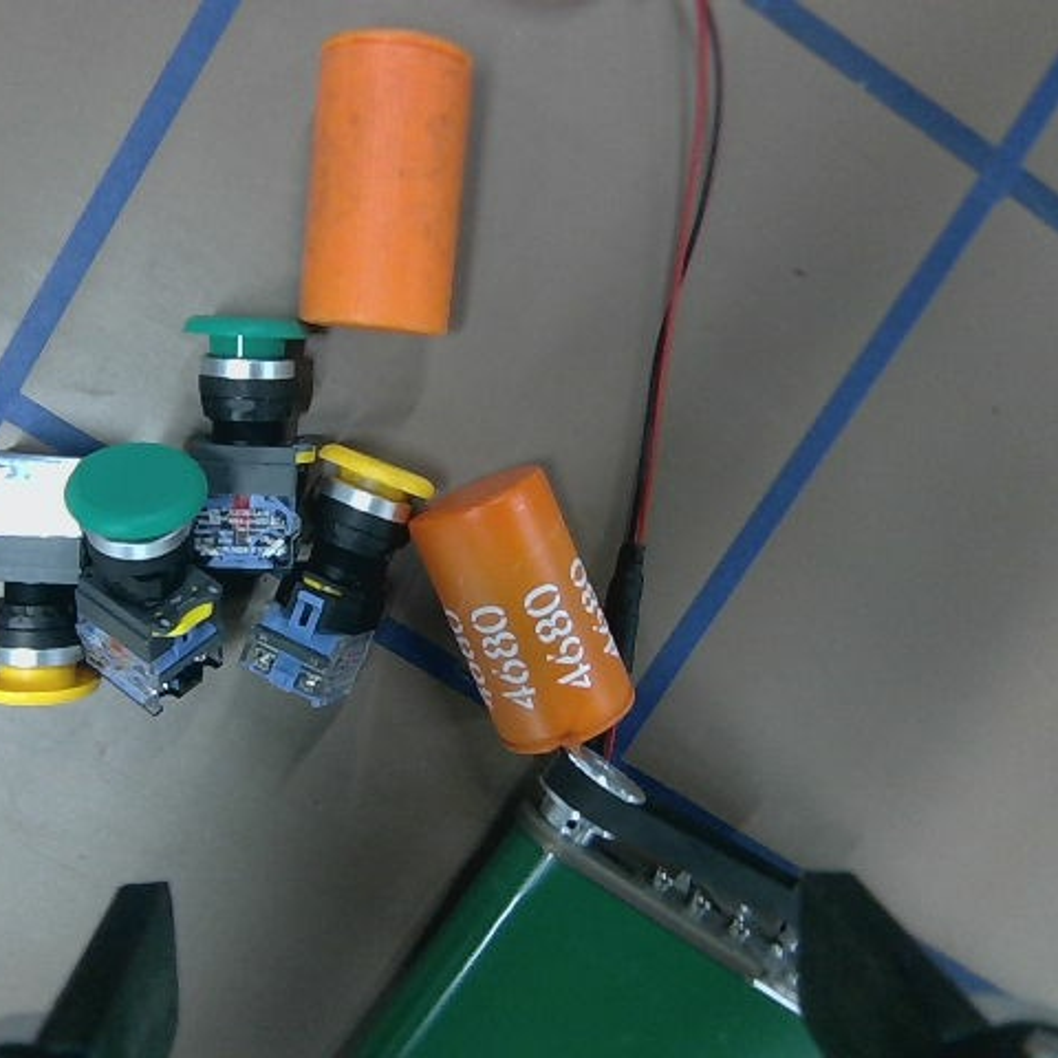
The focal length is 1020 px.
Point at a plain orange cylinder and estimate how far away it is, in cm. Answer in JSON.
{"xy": [395, 87], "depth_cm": 28.2}
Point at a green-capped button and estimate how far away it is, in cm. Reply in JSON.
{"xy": [131, 494], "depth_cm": 27.7}
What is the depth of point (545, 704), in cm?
30.9
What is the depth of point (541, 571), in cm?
30.5
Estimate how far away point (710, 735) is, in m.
0.360
